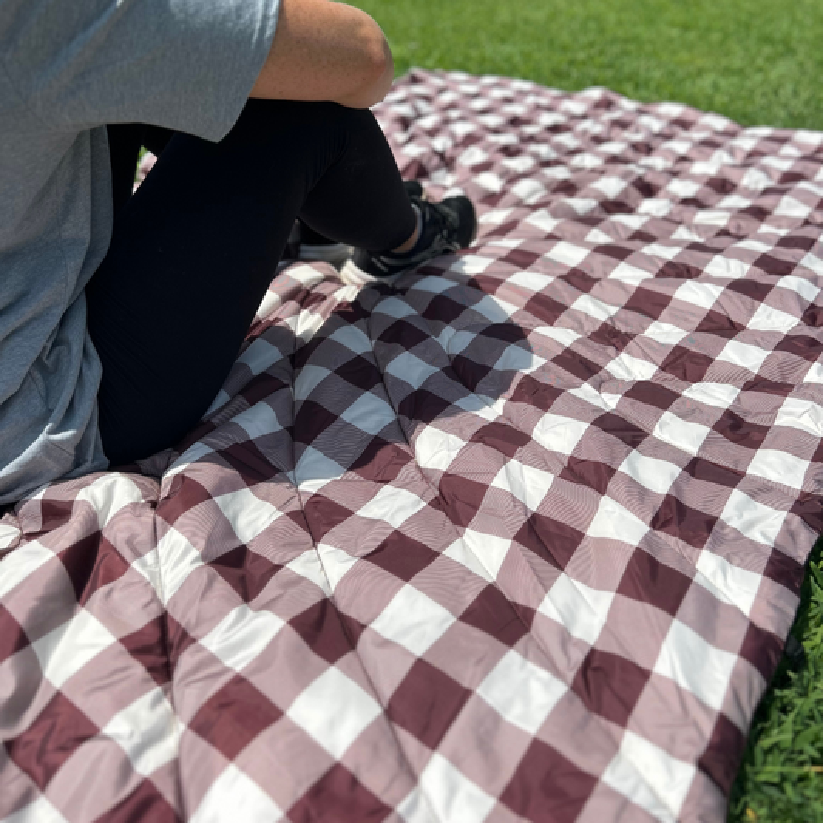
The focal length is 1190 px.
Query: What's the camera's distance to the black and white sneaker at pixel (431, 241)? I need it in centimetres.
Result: approx. 177.7 centimetres
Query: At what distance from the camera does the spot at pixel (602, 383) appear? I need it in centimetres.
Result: approx. 151.7 centimetres
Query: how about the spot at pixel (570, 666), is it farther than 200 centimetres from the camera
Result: no
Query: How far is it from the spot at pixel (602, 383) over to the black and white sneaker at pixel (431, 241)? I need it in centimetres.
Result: approx. 40.0 centimetres
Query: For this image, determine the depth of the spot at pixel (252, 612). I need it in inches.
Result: approx. 47.0 inches
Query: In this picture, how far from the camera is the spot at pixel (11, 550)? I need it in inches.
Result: approx. 49.3 inches
